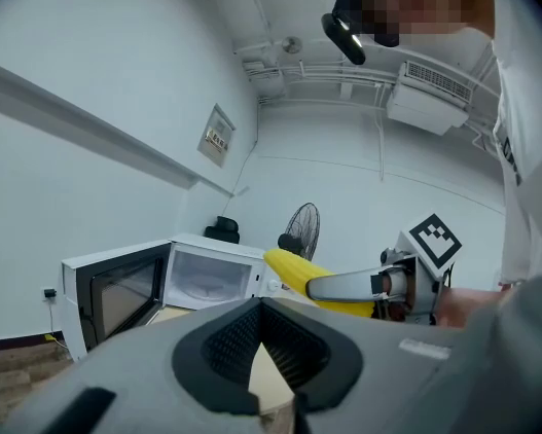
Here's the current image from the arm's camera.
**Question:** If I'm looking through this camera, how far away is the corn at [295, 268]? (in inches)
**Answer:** 7.3 inches.

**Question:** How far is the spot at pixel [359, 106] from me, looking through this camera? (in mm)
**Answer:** 1839 millimeters.

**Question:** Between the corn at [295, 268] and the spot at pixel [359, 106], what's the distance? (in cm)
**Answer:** 265.1 centimeters.

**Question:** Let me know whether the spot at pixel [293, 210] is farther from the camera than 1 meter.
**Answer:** Yes.

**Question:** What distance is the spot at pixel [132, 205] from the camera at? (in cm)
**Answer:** 92.4 centimeters.

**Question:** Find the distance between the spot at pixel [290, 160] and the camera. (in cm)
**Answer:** 202.0 centimeters.

